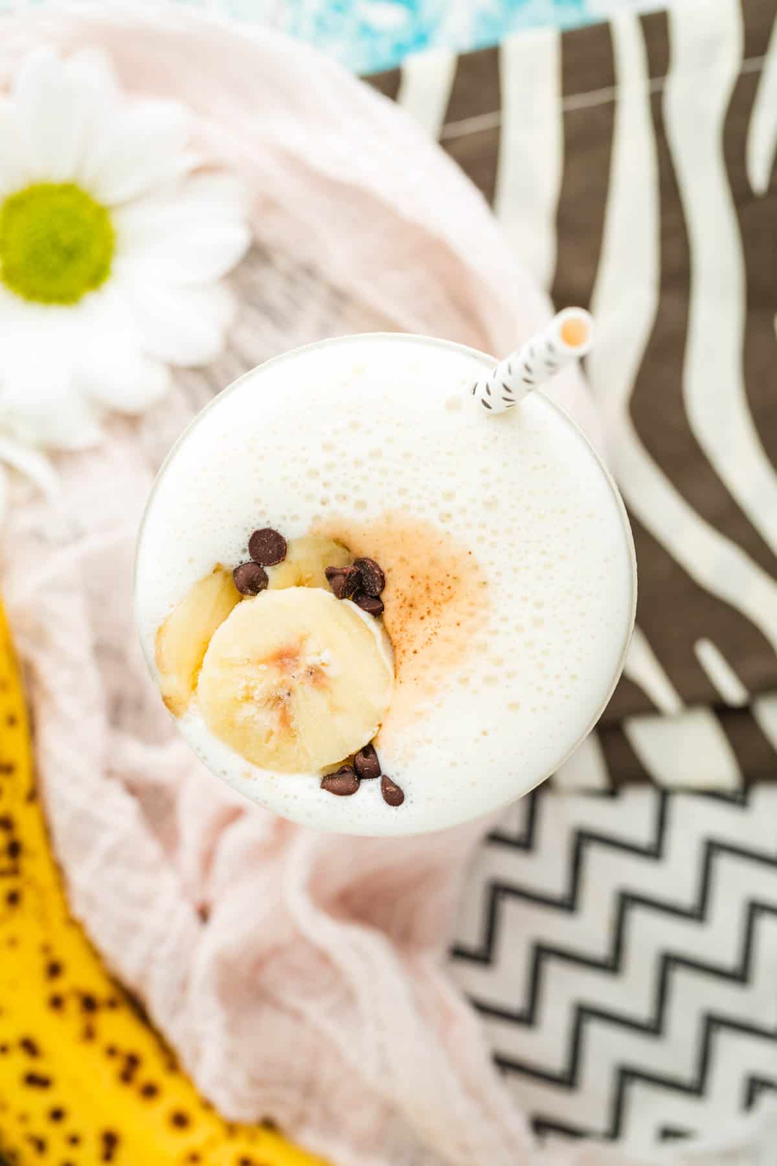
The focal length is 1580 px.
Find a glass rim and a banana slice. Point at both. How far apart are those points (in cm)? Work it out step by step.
Glass rim: pixel (489, 364), depth ~ 24.7 cm
Banana slice: pixel (295, 680), depth ~ 24.2 cm
Difference across the image ~ 5.7 cm
Depth difference = 24.7 - 24.2 = 0.5 cm
Distance = sqrt(difference across the image**2 + depth difference**2) = sqrt(5.7**2 + 0.5**2) = 5.7 cm
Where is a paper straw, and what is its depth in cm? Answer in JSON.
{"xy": [536, 361], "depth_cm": 21.6}
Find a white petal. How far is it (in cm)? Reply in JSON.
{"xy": [186, 231], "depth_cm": 34.8}
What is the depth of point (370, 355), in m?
0.249
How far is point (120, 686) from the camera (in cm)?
36.7
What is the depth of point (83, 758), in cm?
35.7
